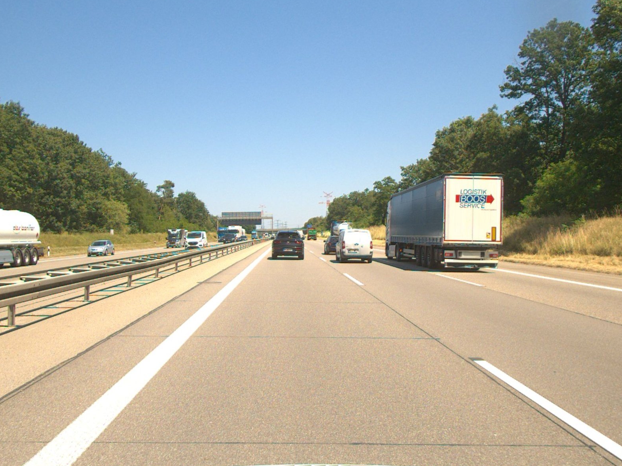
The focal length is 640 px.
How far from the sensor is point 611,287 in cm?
2039

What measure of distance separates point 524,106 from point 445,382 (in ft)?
203

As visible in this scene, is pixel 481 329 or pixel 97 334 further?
pixel 481 329

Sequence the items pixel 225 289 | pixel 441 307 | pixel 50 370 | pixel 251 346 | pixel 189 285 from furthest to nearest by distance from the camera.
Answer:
pixel 189 285, pixel 225 289, pixel 441 307, pixel 251 346, pixel 50 370

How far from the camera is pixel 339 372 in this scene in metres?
7.30

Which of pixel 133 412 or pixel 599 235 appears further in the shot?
pixel 599 235

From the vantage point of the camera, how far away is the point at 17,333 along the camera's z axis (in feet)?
32.3

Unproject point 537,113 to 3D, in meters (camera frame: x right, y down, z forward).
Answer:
(23.02, -11.63, 65.52)

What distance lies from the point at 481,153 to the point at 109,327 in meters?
63.0

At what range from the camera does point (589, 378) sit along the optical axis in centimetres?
708

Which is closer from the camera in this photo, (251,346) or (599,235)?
(251,346)

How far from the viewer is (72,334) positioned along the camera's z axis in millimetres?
9766

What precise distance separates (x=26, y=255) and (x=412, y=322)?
34.2m

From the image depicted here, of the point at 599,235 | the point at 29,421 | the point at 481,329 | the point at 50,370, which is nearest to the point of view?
the point at 29,421

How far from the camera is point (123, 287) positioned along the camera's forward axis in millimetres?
18443

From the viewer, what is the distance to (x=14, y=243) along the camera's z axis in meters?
37.6

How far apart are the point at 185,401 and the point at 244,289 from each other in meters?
12.0

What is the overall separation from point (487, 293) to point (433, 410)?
480 inches

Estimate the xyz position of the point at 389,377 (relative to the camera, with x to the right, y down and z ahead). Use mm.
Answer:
(854, 1503, 7019)

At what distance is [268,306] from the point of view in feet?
44.8

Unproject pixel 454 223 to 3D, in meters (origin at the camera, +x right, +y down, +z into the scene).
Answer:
(5.87, -0.36, 26.37)

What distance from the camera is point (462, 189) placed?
1045 inches

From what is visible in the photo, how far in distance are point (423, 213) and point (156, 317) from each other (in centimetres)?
2156
